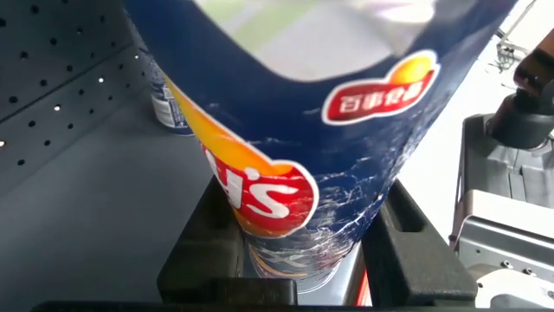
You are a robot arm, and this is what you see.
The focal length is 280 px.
Compute the depth difference, pixel <465, 135> minus pixel <101, 42>.
26.9cm
Is pixel <223, 39> farther from the camera than pixel <77, 24>? Yes or no?
no
Farther one, pixel <41, 52> or pixel <266, 187>?
pixel <41, 52>
I'd like the distance from the camera to pixel <103, 243>.
21.0cm
what's the real distance pixel <41, 52> to pixel <103, 243>
14.9cm
